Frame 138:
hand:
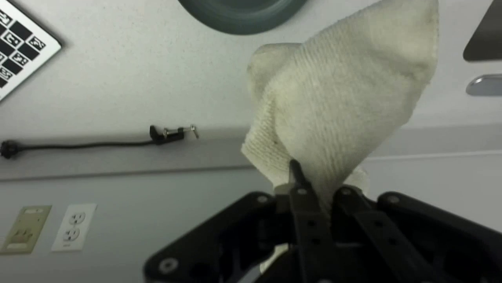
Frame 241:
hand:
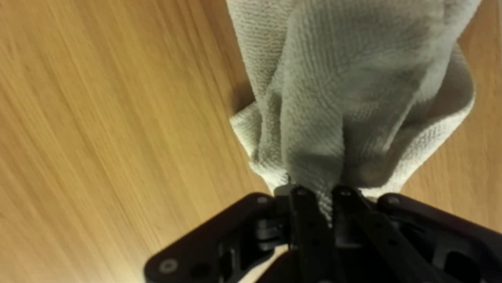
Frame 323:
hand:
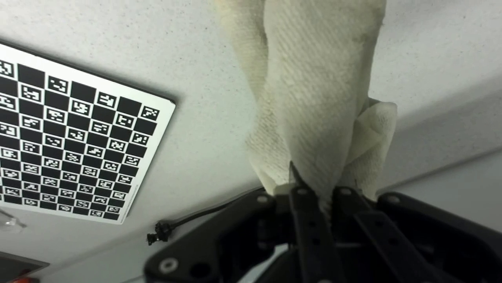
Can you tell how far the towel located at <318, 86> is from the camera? about 13.5 centimetres
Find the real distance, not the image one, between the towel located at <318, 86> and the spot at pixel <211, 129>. about 38.9 centimetres
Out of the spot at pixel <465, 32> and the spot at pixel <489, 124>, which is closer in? the spot at pixel <465, 32>
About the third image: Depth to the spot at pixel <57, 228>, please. about 70.7 centimetres
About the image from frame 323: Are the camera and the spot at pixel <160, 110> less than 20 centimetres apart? no
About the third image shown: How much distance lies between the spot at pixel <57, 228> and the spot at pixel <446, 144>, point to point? about 87.9 centimetres
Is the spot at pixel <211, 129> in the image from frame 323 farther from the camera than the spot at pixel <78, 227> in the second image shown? yes
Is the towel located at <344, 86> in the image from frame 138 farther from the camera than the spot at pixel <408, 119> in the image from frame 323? no
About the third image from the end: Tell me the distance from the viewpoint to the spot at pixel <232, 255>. about 10.2 centimetres
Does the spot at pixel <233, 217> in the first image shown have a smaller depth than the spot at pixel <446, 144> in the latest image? yes
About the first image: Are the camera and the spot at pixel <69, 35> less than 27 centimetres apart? no
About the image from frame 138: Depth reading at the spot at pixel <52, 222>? about 68.8 centimetres
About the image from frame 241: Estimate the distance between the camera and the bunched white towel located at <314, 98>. about 13.6 centimetres
